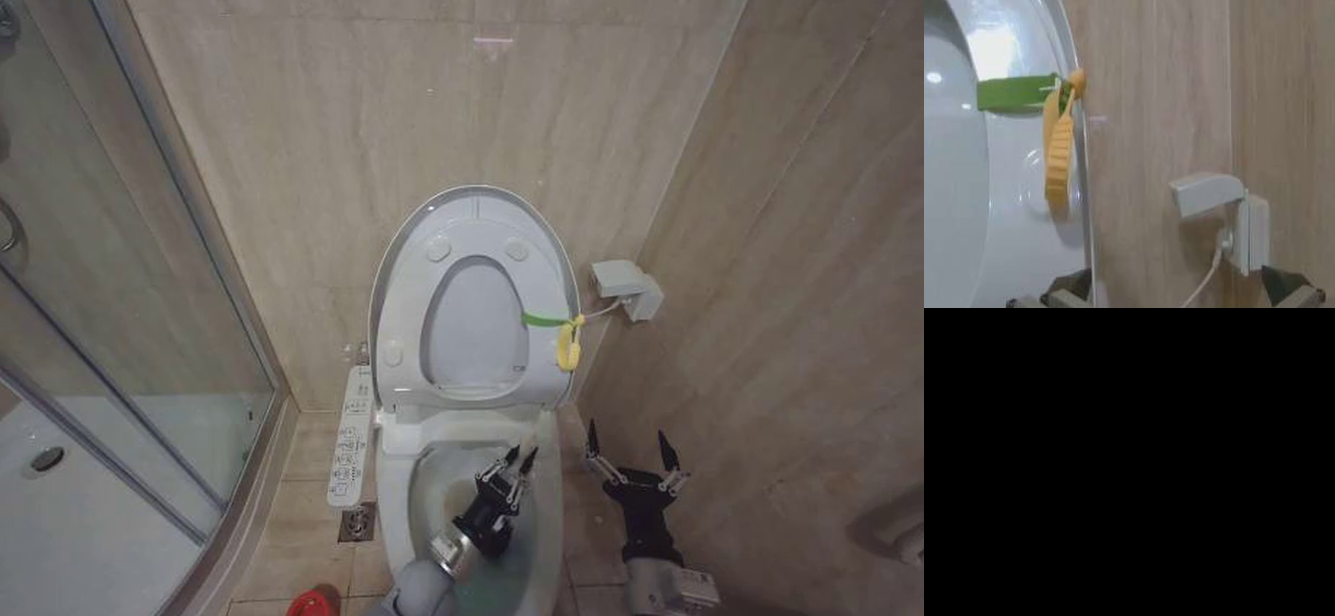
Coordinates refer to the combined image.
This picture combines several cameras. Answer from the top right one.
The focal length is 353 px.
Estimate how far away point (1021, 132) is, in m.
0.32
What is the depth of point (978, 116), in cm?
37.3
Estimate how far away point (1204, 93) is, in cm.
68.1
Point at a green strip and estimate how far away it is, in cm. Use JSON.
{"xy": [1014, 91], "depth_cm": 31.6}
